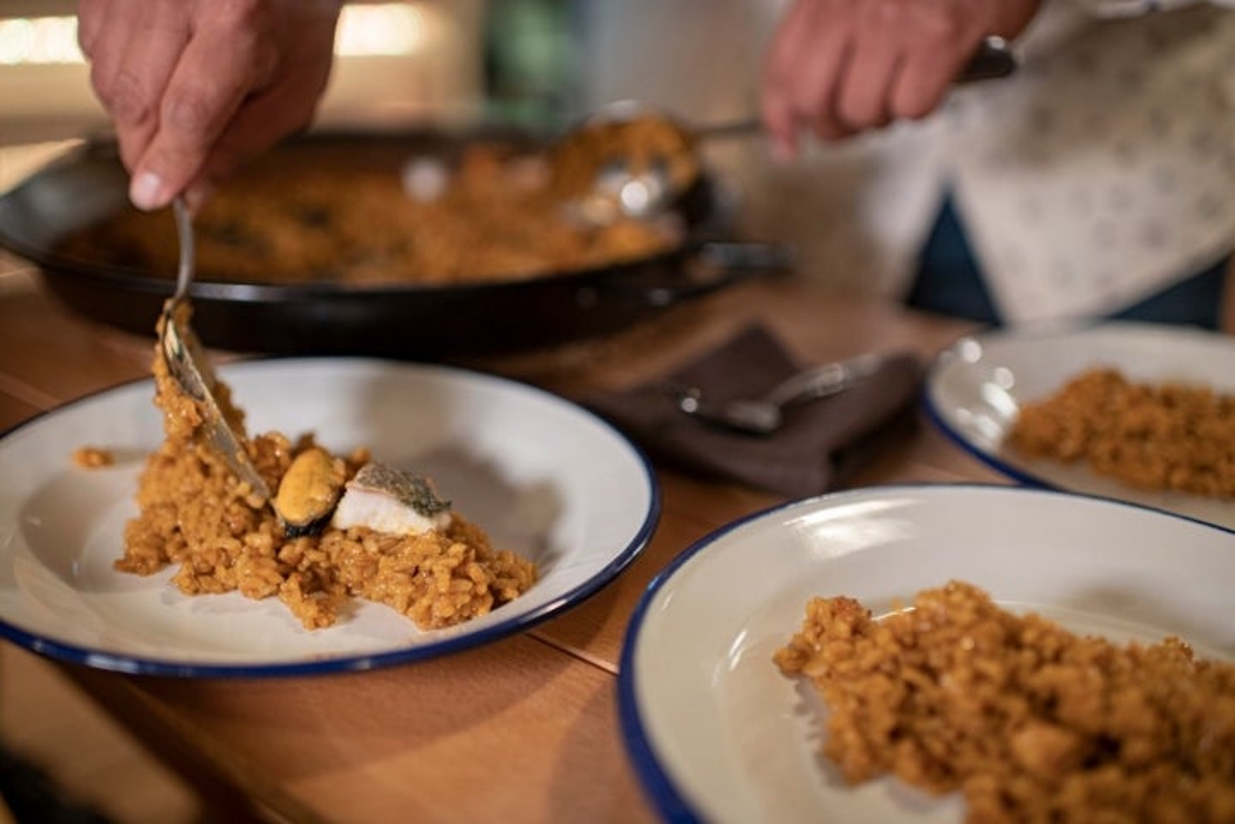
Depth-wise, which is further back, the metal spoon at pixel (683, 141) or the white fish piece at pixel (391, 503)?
The metal spoon
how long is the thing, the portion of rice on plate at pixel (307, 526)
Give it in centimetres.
Approx. 15.1 centimetres
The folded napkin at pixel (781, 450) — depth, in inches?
Approx. 29.4 inches
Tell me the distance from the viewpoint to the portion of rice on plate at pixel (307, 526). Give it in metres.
Approx. 0.642 metres
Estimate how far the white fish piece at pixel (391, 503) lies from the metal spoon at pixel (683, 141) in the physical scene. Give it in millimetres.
Approx. 463 millimetres
